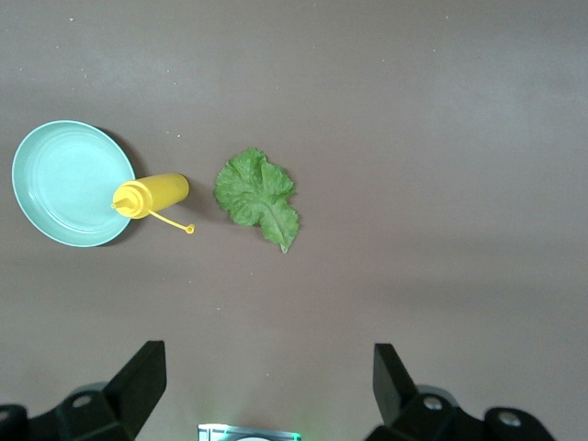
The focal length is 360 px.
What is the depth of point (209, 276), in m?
0.601
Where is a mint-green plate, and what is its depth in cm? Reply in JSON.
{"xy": [64, 184], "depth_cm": 57.3}
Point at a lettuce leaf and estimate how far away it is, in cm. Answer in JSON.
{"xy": [258, 198], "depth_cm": 55.4}
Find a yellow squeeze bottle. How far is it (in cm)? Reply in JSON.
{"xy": [152, 195], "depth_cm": 44.7}
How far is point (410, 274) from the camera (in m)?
0.580
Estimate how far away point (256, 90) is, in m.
0.531
